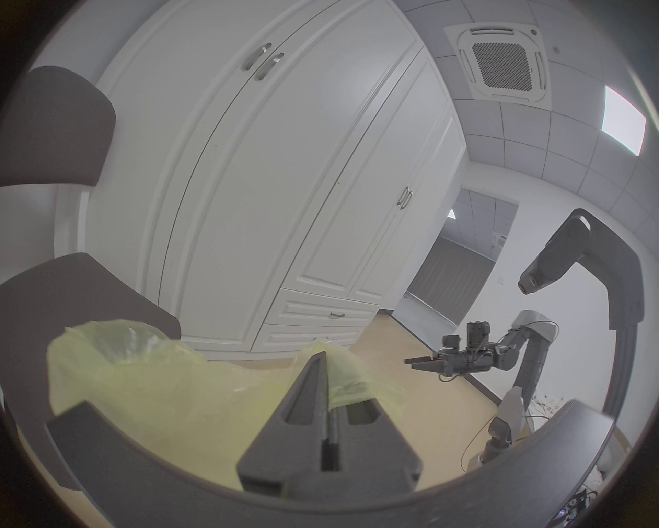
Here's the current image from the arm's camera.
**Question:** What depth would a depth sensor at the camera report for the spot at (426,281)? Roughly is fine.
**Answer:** About 5.8 meters

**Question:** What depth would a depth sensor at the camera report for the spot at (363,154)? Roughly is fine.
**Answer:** About 0.6 meters

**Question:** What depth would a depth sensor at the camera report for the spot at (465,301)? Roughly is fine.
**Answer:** About 5.1 meters

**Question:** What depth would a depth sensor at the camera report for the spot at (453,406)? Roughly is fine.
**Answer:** About 1.1 meters

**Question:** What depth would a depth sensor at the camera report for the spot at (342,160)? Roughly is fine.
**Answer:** About 0.5 meters

